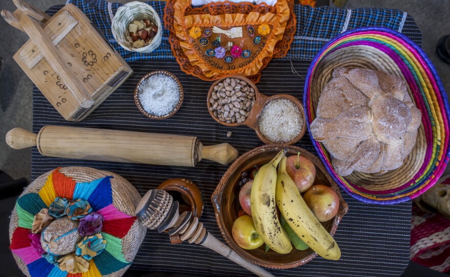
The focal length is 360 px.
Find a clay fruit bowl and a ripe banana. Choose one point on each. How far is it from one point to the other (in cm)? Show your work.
Clay fruit bowl: pixel (231, 201), depth ≈ 73.6 cm
Ripe banana: pixel (302, 217), depth ≈ 61.4 cm
Offset in the image plane ≈ 11.9 cm
Depth offset = 73.6 - 61.4 = 12.2 cm
Straight-line distance = √(offset in the image plane² + depth offset²) = √(11.9² + 12.2²) = 17.0 cm
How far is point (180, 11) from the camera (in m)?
0.77
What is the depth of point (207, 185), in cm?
78.2
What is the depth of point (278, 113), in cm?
73.6
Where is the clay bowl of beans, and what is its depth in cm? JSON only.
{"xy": [256, 111], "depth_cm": 72.6}
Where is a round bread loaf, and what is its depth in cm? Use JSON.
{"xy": [365, 120], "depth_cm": 62.7}
